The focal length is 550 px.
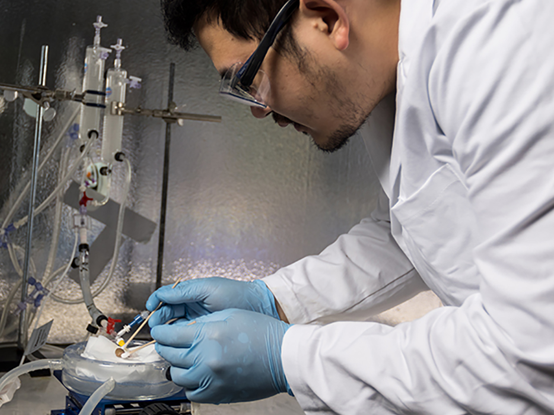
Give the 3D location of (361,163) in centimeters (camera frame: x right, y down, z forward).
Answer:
(43, -23, 278)

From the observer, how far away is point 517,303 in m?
0.66

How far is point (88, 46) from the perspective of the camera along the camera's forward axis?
2.20m

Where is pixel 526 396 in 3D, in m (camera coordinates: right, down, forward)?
(0.31, 0.24, 0.69)

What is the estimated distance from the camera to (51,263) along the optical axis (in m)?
2.16

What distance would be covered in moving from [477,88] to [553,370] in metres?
0.35

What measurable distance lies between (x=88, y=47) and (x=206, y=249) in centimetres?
102

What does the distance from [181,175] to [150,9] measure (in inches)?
29.3

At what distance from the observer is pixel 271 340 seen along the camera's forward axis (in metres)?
0.95

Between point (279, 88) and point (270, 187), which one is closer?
point (279, 88)

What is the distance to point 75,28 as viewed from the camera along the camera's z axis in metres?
2.26

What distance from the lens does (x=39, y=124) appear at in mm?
2031

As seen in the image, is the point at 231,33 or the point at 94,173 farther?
the point at 94,173

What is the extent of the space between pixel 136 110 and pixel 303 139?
34.3 inches

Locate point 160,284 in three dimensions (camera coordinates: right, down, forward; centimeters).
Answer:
(-51, 34, 237)

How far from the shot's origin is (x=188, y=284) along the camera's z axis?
1302 millimetres

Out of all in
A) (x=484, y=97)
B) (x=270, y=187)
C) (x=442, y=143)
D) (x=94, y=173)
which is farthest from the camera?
(x=270, y=187)

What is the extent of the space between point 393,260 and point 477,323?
690 mm

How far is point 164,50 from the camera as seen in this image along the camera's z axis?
95.1 inches

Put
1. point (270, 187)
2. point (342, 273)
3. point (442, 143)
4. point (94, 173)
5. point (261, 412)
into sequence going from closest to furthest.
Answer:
point (442, 143), point (342, 273), point (261, 412), point (94, 173), point (270, 187)

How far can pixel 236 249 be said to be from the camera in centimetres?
258

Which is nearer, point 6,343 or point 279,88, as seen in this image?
point 279,88

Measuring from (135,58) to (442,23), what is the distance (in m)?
1.85
